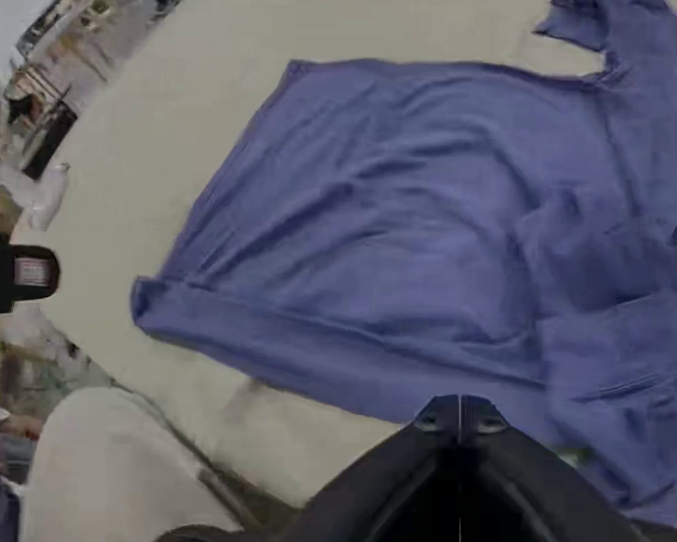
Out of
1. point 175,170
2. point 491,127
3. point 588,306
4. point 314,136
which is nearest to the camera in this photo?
point 588,306

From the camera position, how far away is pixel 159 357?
0.368 meters

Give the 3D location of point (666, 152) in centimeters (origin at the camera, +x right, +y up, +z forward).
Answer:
(23.9, 8.6, 20.1)

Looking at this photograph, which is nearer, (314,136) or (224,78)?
(314,136)

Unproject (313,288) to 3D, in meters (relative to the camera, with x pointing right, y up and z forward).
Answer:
(-0.020, -0.014, 0.305)

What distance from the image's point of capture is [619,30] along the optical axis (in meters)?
0.260

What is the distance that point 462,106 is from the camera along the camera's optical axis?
31.9cm

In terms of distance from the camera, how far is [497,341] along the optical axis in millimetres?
223

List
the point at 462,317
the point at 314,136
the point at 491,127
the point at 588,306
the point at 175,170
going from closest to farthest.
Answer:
the point at 588,306 < the point at 462,317 < the point at 491,127 < the point at 314,136 < the point at 175,170

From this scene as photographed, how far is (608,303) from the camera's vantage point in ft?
0.643

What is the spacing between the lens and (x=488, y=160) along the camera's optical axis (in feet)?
0.926

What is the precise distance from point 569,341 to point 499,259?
0.075 metres

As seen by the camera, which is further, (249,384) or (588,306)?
(249,384)

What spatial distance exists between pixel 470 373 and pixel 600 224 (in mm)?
131

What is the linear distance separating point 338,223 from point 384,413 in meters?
0.157

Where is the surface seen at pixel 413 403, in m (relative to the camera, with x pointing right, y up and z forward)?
(0.044, -0.084, 0.232)

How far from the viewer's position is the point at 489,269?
0.244 metres

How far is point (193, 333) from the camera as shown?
345 millimetres

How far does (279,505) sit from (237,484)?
0.042m

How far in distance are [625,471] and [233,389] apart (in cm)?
28.4

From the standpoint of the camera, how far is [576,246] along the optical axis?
209 mm

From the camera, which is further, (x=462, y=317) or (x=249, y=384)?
(x=249, y=384)

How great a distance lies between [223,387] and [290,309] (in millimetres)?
91
